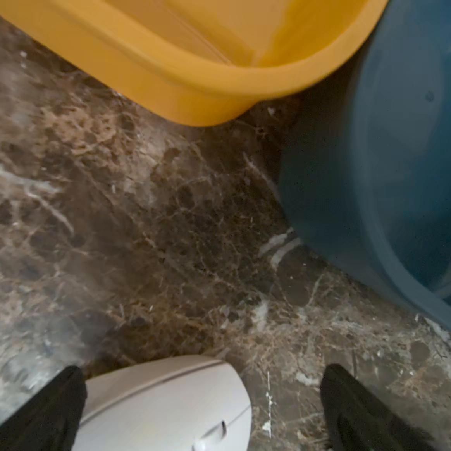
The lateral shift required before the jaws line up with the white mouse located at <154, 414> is 19 mm to the left.
